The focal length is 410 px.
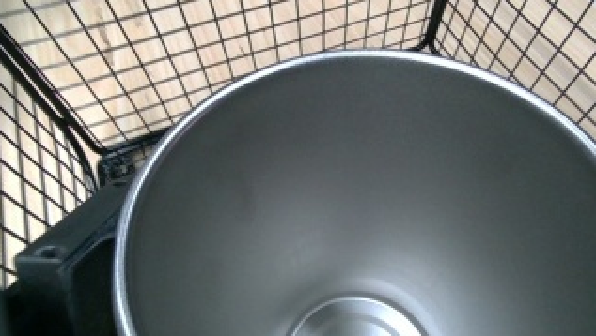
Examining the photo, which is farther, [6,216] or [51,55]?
[51,55]

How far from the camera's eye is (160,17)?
27.9cm

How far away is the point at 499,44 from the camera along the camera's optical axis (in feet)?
0.821

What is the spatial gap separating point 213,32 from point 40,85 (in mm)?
128

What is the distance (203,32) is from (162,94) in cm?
5.7

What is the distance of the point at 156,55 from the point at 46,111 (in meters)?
0.101

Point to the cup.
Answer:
(393, 243)

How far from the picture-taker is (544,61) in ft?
0.797

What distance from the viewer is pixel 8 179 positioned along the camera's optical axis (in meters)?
0.216

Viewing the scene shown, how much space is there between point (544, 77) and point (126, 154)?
238 mm

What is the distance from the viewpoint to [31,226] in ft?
0.654

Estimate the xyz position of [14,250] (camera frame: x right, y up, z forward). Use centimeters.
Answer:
(-13.5, -3.9, 19.4)

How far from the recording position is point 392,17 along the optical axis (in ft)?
0.879

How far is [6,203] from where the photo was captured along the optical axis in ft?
0.685

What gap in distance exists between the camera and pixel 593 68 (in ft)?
0.791

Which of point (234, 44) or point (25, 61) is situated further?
point (234, 44)

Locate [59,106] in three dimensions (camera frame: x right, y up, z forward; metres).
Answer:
(-0.104, 0.027, 0.176)

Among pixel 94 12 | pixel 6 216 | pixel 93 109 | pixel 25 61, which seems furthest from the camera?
pixel 94 12
